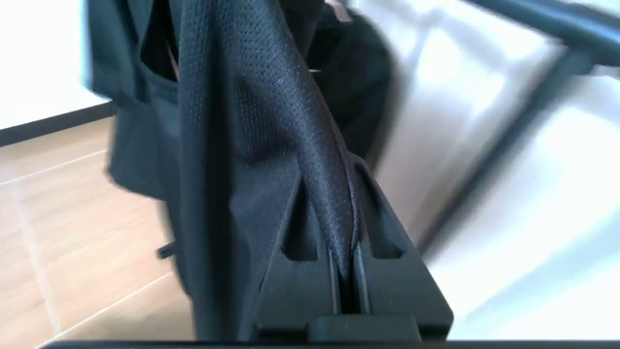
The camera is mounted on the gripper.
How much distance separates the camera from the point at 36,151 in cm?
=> 138.7
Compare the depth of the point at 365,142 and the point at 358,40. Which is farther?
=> point at 365,142
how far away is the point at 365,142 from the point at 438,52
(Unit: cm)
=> 20.9
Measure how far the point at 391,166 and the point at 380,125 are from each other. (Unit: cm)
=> 8.7
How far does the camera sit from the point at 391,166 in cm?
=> 61.1
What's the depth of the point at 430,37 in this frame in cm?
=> 42.5
